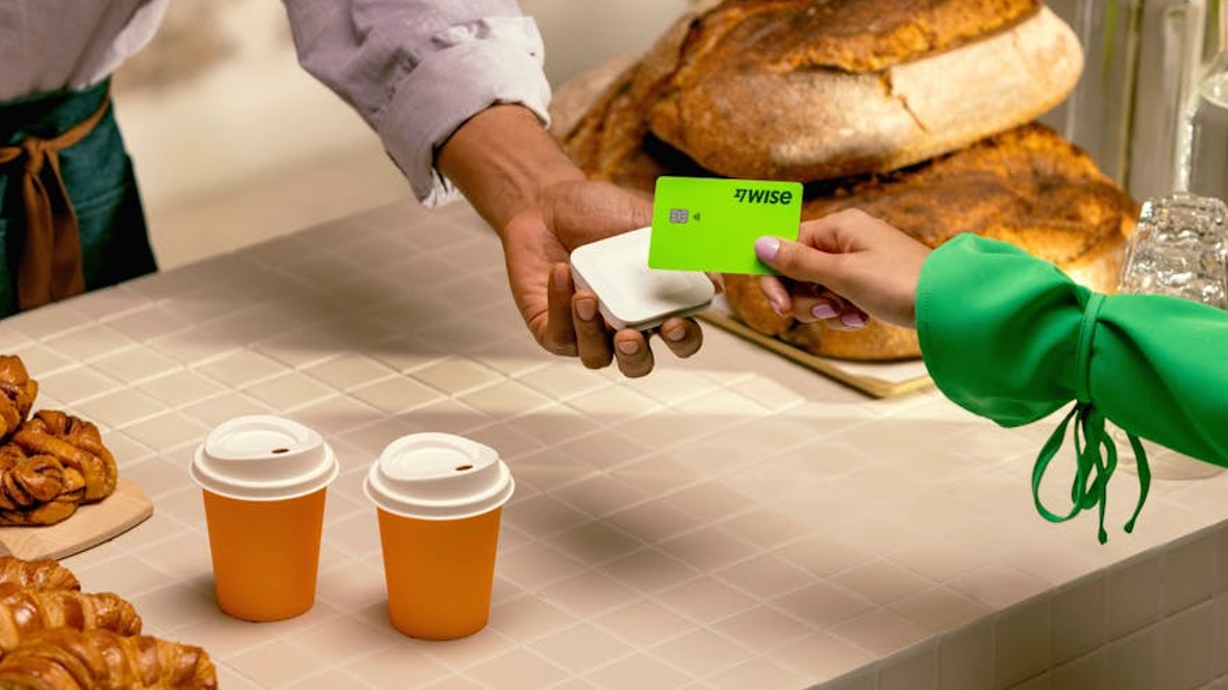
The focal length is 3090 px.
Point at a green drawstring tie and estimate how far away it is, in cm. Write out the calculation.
Position in the image: (1089, 445)
Endpoints: (1089, 299), (1099, 540)
Size in the image = √((1099 - 1089)² + (540 - 299)²) = 241 px
Physical size ≈ 12.3 cm
Distance from the camera = focal length · physical size / size in the image = 3090 · 12.3 / 241 = 157.7 cm
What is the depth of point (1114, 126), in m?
2.07
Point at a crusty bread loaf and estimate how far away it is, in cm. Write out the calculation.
Position in the image: (863, 111)
Endpoints: (566, 83), (1132, 202)
Size in the image = √((1132 - 566)² + (202 - 83)²) = 578 px
Physical size ≈ 35.9 cm
Distance from the camera = focal length · physical size / size in the image = 3090 · 35.9 / 578 = 191.9 cm
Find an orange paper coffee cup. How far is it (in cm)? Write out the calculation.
Position in the image: (264, 514)
Endpoints: (262, 417), (265, 618)
Size in the image = √((265 - 262)² + (618 - 417)²) = 201 px
Physical size ≈ 10.1 cm
Distance from the camera = focal length · physical size / size in the image = 3090 · 10.1 / 201 = 155.3 cm
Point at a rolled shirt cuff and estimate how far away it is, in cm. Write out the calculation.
Position in the image: (461, 95)
Endpoints: (395, 161), (533, 21)
Size in the image = √((533 - 395)² + (161 - 21)²) = 197 px
Physical size ≈ 11.7 cm
Distance from the camera = focal length · physical size / size in the image = 3090 · 11.7 / 197 = 183.5 cm
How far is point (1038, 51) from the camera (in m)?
1.94
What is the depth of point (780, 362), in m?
1.85
